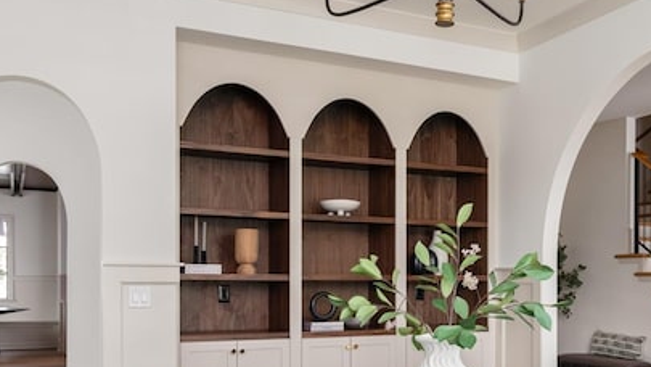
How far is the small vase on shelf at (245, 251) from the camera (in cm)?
495.3
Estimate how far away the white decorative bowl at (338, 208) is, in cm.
518.8
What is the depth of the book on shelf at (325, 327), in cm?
509.4
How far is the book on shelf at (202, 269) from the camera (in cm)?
478.1
